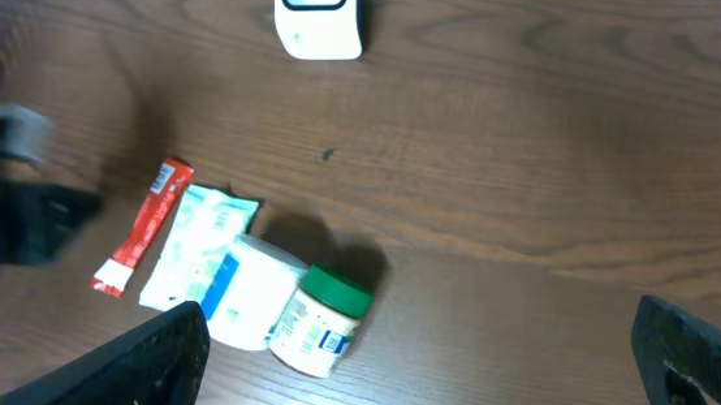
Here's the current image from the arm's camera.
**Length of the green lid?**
About 0.065m.

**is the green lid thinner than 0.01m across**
No.

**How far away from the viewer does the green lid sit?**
About 0.375m.

